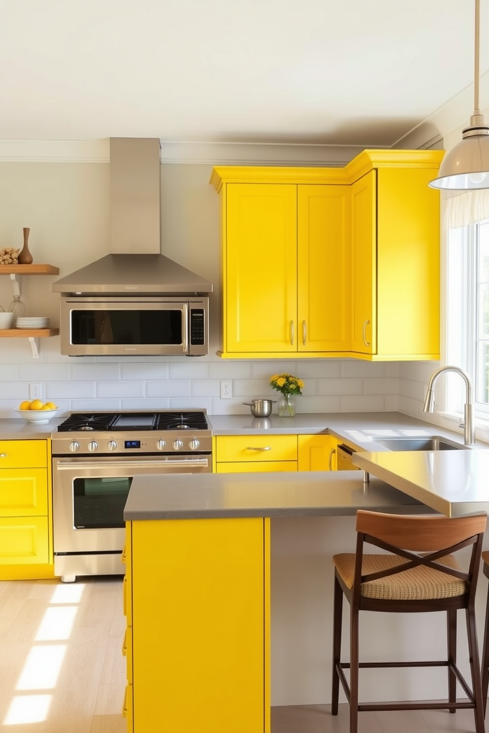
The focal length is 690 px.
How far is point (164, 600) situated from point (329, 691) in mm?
802

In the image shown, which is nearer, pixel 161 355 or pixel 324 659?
pixel 324 659

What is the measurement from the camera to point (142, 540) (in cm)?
200

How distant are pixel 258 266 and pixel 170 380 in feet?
3.13

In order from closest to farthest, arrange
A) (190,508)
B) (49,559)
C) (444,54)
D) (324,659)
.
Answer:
(190,508)
(324,659)
(444,54)
(49,559)

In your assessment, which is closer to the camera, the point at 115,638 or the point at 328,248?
the point at 115,638

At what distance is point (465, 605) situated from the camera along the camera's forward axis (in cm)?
200

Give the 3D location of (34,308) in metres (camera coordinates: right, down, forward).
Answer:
(-1.32, -0.37, 4.37)

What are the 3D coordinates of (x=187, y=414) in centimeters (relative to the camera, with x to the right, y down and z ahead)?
(-36, 30, 436)

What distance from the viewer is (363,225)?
156 inches

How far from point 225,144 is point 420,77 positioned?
1477mm

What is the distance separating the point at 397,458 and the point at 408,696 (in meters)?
0.89

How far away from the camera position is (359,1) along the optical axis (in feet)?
8.07

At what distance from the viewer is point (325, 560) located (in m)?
2.37

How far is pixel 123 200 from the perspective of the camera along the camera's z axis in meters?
4.27

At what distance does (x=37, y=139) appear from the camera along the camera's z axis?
4.25 metres

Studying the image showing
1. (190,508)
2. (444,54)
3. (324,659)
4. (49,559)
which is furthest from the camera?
(49,559)

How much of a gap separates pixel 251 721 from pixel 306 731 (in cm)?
33

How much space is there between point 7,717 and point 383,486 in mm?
1625

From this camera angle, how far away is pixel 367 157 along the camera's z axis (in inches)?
148

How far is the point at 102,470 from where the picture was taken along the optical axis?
385 centimetres

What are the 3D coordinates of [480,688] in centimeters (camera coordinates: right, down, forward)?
(68, 93, 200)
